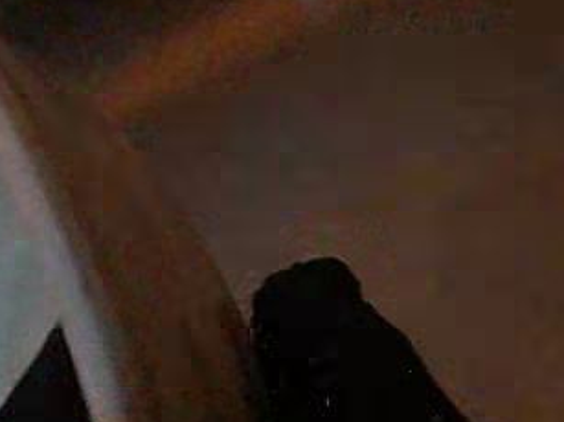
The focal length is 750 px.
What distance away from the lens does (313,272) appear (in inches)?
3.44

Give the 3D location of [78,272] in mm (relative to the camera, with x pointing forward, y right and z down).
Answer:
(56, -16, 5)

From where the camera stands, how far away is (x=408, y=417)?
0.066m

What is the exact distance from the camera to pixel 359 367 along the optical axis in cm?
7.0

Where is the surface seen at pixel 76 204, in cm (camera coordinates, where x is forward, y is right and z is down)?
(5.8, -1.7, 0.0)

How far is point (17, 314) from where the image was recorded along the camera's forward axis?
0.492ft

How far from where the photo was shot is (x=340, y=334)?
2.90 inches

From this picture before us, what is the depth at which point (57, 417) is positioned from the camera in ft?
0.201

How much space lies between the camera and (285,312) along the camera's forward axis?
0.080 meters

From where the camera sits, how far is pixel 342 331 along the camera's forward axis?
0.074m

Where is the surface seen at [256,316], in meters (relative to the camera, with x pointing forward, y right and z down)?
(0.086, -0.003, 0.012)

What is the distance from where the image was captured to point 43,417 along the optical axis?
0.062m
